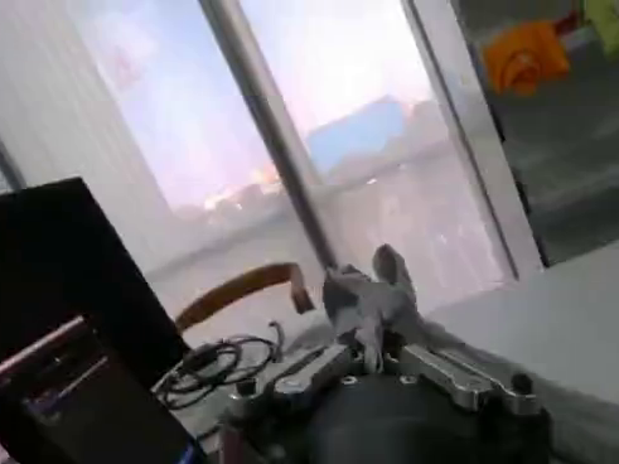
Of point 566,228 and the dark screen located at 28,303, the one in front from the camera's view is the dark screen located at 28,303.
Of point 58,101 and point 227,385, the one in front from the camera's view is point 227,385.
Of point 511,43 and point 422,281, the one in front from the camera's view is point 511,43.
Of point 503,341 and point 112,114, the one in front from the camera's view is point 503,341.
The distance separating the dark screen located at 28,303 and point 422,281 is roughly 1488 mm.
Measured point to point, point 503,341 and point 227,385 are 450 mm apart.
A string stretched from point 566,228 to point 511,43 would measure 708 mm.
